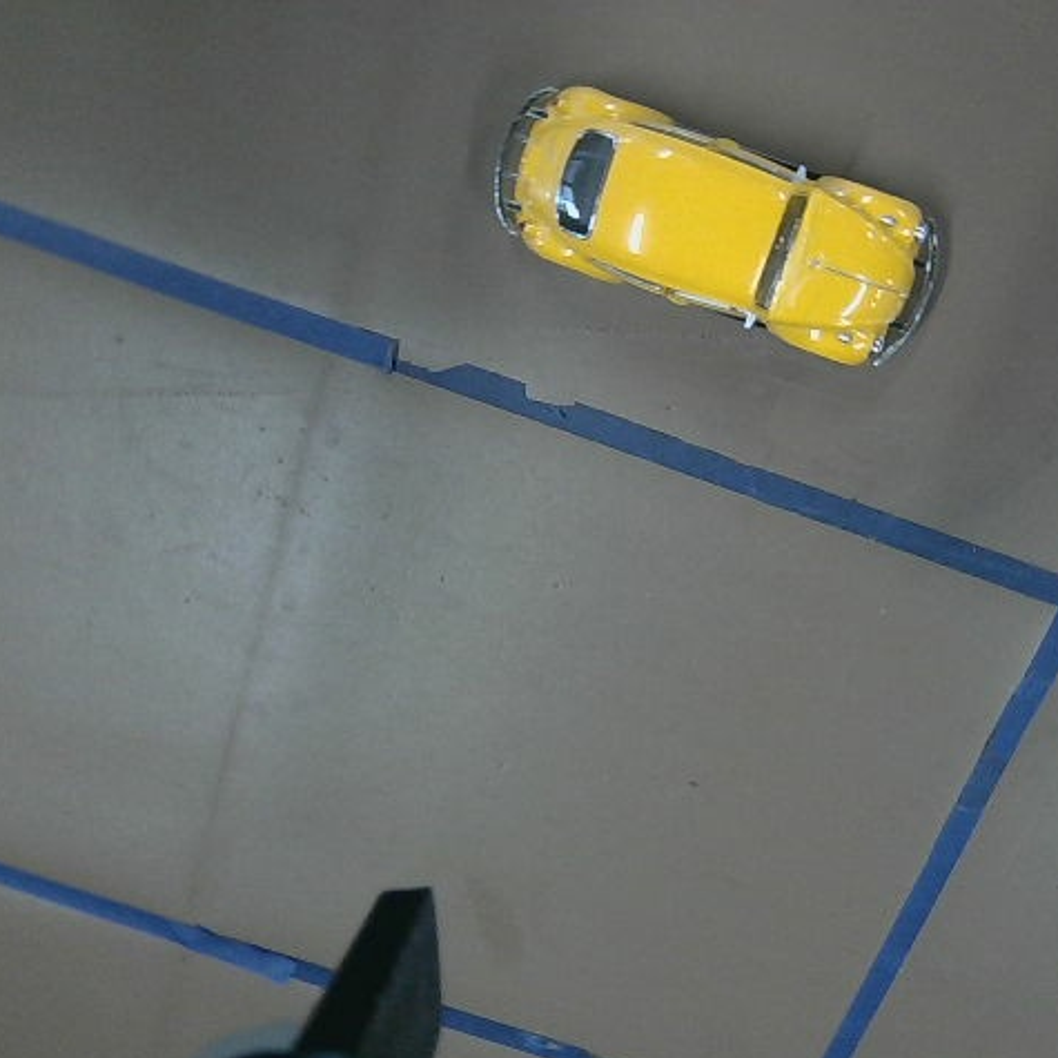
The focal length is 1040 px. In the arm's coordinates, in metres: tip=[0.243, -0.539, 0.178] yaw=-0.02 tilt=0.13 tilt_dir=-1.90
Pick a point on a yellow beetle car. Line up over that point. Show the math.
Yellow beetle car: pixel (622, 194)
Spot straight below the gripper: (727, 577)
Gap right in the image: about -0.026 m
Gap up in the image: about 0.116 m
Image right, in the arm's axes = (cos(yaw), sin(yaw)) = (cos(-0.02), sin(-0.02)) = (1.000, -0.020)
Image up, in the arm's axes = (-sin(yaw), cos(yaw)) = (0.020, 1.000)
Move = gap right * image right + gap up * image up = -0.026 * (1.000, -0.020) + 0.116 * (0.020, 1.000) = (-0.024, 0.117) m
Target = tip + move = (0.243, -0.539) + (-0.024, 0.117) = (0.219, -0.422) m
Length of the move = sqrt((-0.024)^2 + 0.117^2) = 0.119 m
Lined up already (within 0.02 m)? 0.119 >= 0.02, so no
